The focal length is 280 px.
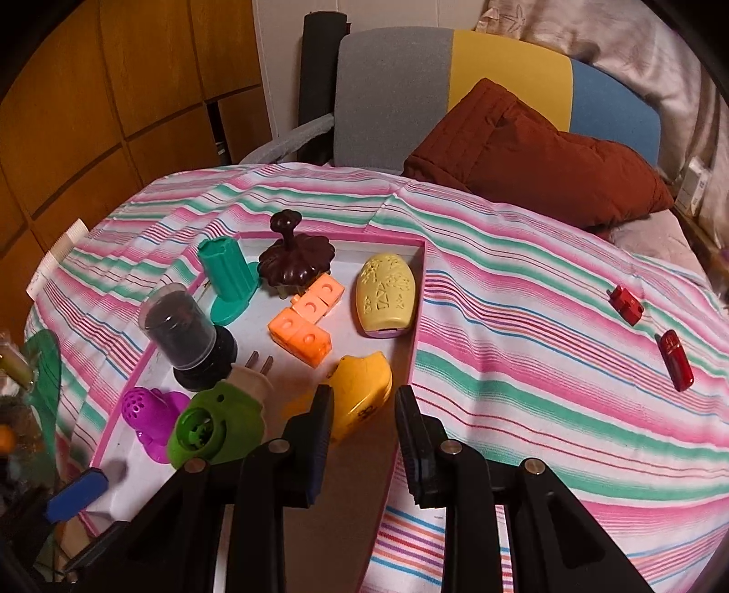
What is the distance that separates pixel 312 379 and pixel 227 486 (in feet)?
0.38

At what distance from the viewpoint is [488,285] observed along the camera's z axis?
233mm

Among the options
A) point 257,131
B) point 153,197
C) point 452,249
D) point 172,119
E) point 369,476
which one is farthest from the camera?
point 257,131

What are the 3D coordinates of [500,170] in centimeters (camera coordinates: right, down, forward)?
(22.2, -23.9, 36.6)

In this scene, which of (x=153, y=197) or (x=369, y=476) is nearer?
(x=369, y=476)

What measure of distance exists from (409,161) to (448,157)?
0.232 ft

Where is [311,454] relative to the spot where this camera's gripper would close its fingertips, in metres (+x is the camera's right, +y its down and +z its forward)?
(-0.016, 0.003, -0.054)

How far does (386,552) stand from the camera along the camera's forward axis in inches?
4.37

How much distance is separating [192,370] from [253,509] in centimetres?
14.5

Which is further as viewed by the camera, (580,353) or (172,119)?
(172,119)

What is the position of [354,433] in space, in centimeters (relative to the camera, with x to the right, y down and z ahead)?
(-0.5, 6.4, 14.9)

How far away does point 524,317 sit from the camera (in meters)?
0.20

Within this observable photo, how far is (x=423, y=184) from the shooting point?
35.2cm

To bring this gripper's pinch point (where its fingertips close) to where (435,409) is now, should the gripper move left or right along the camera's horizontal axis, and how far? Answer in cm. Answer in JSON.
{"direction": "right", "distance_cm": 4.4}

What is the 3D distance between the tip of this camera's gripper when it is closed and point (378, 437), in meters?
0.04

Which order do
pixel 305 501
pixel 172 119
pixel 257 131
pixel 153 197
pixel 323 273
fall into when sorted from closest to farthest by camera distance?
pixel 305 501 → pixel 323 273 → pixel 153 197 → pixel 172 119 → pixel 257 131

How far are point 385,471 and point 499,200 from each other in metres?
0.43

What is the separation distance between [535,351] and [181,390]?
270mm

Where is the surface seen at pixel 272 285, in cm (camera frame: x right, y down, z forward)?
(-6.8, -2.5, 20.2)

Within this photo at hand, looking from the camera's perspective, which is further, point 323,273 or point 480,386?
point 323,273

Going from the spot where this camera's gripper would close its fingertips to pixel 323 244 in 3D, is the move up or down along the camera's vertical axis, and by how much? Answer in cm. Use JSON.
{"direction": "up", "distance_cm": 9.5}

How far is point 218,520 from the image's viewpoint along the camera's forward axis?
0.06m

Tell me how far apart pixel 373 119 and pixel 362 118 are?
0.127 feet

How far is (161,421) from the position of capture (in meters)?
0.14

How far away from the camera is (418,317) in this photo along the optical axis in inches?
6.54

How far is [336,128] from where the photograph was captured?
79.8 centimetres

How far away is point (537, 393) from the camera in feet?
0.53
